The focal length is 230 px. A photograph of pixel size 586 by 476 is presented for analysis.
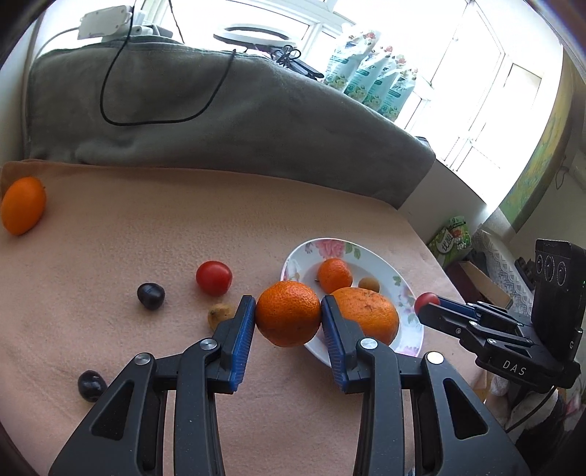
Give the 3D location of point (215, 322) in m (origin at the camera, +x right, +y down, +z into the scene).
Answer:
(-0.058, 0.062, 0.165)

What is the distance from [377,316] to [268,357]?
0.316 ft

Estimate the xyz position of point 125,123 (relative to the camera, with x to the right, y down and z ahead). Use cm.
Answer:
(-19.6, -14.3, 18.8)

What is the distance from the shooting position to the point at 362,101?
1.631 ft

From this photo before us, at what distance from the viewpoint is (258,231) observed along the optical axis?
0.936ft

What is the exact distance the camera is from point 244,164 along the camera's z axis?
324 mm

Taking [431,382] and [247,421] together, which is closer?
[431,382]

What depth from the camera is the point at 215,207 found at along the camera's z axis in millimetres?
284

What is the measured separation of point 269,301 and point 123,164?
300mm

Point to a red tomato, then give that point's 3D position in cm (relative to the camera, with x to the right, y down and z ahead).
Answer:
[213,277], at (-6.6, 3.0, 18.8)

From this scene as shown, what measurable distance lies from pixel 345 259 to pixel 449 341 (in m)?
0.23

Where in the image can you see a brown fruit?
(220, 314)

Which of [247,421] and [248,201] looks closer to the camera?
[247,421]

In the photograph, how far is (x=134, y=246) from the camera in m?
0.20

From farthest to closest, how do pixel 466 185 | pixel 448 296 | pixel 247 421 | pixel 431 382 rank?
pixel 466 185, pixel 448 296, pixel 247 421, pixel 431 382

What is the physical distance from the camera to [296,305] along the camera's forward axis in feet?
0.35

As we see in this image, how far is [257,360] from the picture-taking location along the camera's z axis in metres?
0.17

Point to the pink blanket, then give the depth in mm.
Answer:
(147,227), 218 mm

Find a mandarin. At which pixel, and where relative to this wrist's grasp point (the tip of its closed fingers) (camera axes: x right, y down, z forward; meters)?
(288,314), offset (0.000, -0.001, -0.026)

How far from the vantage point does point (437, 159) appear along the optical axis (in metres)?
0.46

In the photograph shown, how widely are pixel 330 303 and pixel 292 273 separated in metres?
0.12
